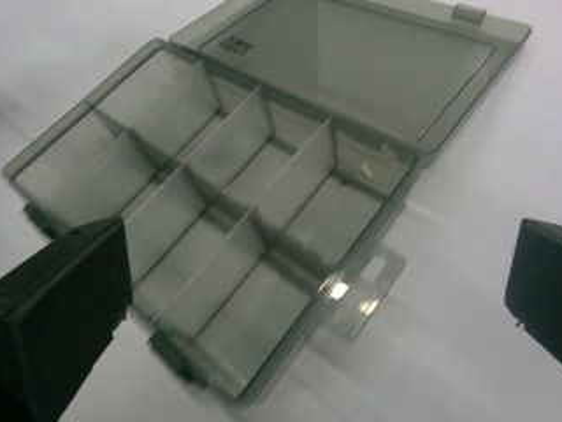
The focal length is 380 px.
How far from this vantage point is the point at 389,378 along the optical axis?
6.63 inches

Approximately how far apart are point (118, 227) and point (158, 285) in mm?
137

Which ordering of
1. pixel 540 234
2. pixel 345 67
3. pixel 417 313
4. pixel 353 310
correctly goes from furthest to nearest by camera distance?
1. pixel 345 67
2. pixel 417 313
3. pixel 353 310
4. pixel 540 234

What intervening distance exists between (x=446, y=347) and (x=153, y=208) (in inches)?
6.04

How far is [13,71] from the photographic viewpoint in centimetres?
34.7

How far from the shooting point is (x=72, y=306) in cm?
6.8

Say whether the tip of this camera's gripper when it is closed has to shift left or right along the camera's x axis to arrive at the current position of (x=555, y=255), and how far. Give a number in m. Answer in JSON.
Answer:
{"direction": "right", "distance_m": 0.046}

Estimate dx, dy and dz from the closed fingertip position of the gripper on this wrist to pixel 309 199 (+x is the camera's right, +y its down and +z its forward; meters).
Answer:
(0.007, -0.013, 0.105)

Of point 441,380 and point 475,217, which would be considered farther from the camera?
point 475,217

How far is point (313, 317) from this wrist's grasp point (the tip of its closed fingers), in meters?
0.051

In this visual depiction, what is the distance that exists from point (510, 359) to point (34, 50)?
439mm

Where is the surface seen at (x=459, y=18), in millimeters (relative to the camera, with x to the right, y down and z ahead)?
(124, -134, 263)

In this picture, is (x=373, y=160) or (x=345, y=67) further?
(x=345, y=67)

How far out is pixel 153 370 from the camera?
19.1 cm

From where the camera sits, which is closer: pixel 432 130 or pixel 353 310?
pixel 353 310

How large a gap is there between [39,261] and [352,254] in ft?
0.373

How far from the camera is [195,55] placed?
241 mm

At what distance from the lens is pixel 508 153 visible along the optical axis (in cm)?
20.9

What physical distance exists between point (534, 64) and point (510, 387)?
0.630ft

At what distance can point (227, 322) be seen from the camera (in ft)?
0.634

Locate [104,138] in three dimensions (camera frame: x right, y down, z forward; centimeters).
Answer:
(-12.1, -5.0, 26.0)

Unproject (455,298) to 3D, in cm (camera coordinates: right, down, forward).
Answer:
(8.2, 4.1, 17.9)

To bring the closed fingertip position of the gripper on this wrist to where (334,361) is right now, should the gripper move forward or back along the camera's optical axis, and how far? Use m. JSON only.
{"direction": "forward", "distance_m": 0.064}

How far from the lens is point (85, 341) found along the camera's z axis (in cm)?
7.1

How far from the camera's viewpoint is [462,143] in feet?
0.716

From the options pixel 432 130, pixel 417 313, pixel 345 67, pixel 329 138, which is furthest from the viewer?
pixel 345 67

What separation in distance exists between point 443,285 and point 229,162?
132 millimetres
